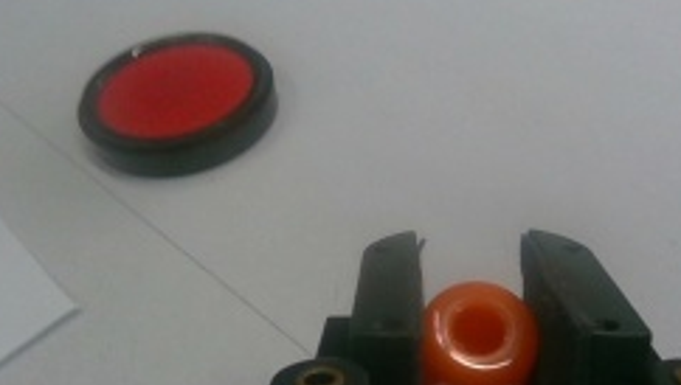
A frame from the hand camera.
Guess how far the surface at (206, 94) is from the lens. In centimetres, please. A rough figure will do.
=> It's about 23 cm away.
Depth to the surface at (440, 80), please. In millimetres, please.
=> 240 mm from the camera.
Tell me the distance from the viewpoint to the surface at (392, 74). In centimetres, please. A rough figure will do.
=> Estimated at 25 cm.
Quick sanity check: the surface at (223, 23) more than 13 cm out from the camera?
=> Yes
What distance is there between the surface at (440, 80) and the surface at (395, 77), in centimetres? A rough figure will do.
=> I'd say 2 cm.
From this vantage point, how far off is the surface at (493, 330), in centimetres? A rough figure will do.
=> The camera is 9 cm from the surface at (493, 330).
